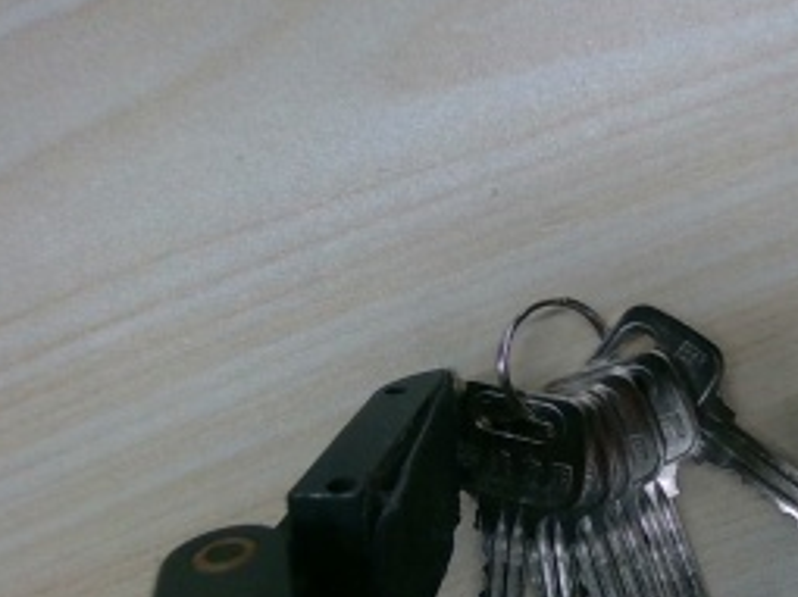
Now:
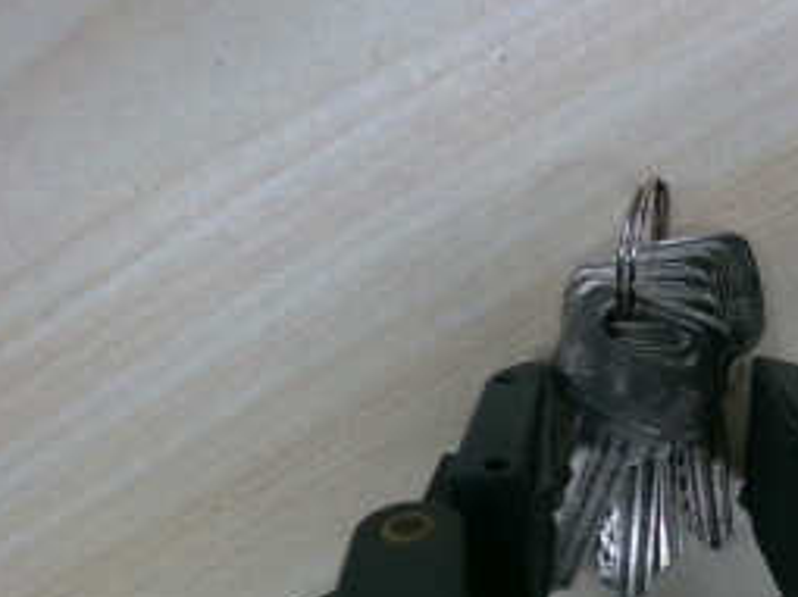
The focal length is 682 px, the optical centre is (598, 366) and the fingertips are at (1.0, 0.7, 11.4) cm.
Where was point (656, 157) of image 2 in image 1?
[623, 296]
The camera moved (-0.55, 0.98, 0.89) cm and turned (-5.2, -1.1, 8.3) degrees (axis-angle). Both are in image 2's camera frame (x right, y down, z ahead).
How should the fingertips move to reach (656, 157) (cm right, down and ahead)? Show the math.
Same point in image 1: (623, 296)
Lens distortion: small
Without the rotation = (623, 296) rotated by (5.2, 1.1, -8.3) degrees = (621, 229)
Parallax in y = 229 − 157 = 72 px
Pixels from centre = 229 − 366 = -137 px
Depth = (focal length × move down − pixels from centre × move ahead) / parallax = (682 × 0.98 − (-137) × 0.89) / 72 = (668.36 − (-121.93)) / 72 = 790.29 / 72 = 11.0 cm
Right of the camera = (x − centre x) × depth / focal length = (656 − 598) × 11.0 / 682 = 0.9 cm
Down from the camera = (y − centre y) × depth / focal length = (157 − 366) × 11.0 / 682 = -3.4 cm
From the fingertips = (right, down, depth) − fingertips = (0.9, -3.4, 11.0) − (1.0, 0.7, 11.4) = (-0.1, -4.1, -0.4) cm
Would closing now pinch that exact spot? no
